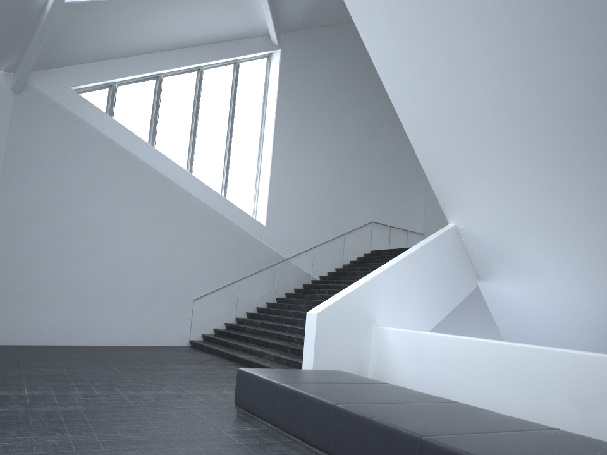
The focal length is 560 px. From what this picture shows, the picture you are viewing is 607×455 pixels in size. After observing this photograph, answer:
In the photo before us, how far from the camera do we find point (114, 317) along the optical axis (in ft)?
46.1

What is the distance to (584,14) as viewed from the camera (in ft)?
23.4

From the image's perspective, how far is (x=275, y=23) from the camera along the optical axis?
17.1 m

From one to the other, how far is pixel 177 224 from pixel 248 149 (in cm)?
394

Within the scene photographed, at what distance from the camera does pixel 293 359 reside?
10.7 m

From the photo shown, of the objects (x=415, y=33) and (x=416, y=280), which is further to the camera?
(x=416, y=280)

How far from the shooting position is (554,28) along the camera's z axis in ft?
25.0

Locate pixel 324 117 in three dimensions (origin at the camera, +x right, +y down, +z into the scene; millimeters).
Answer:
(720, -3842, 19614)

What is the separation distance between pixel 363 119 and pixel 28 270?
12.9 meters

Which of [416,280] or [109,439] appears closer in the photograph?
[109,439]

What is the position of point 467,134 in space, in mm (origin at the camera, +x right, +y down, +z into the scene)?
(3229, -1836, 10999)

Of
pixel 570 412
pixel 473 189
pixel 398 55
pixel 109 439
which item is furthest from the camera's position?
pixel 473 189

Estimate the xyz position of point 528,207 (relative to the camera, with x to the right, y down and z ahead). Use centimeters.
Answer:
(454, -40, 1125)

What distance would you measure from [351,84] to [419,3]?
1149cm

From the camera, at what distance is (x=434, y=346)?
369 inches

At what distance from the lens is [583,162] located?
911 centimetres

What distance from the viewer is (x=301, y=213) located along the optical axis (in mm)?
18650

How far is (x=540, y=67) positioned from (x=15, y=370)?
9421 mm

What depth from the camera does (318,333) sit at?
31.6ft

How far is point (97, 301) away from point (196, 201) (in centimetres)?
385

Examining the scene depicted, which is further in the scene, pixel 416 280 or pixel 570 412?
pixel 416 280

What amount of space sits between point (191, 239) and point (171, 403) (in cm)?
874

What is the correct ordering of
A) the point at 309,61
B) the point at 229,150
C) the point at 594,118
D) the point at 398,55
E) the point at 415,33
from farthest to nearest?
the point at 309,61, the point at 229,150, the point at 398,55, the point at 415,33, the point at 594,118
